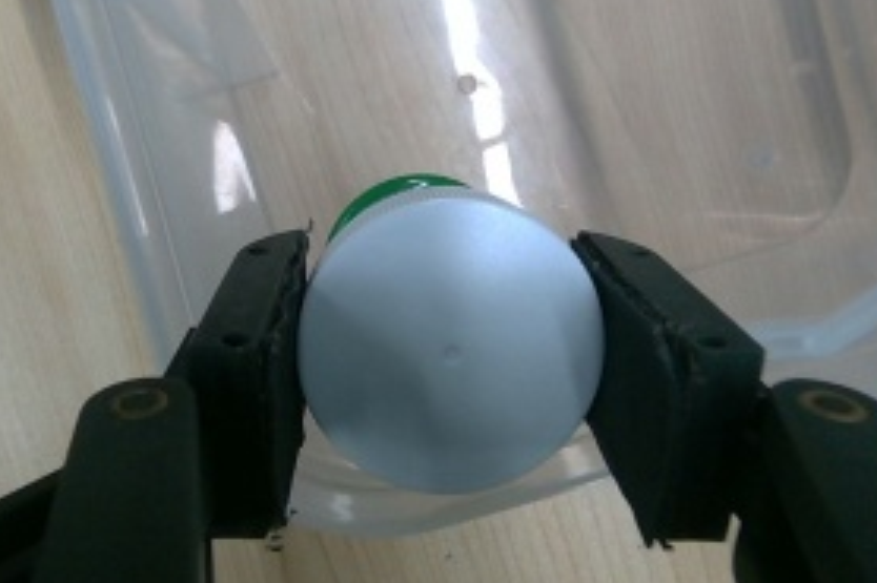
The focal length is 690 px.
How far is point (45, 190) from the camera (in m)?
0.20
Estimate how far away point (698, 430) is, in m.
0.07
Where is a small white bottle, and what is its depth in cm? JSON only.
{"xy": [446, 338], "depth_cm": 8.6}
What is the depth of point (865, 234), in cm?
20.8
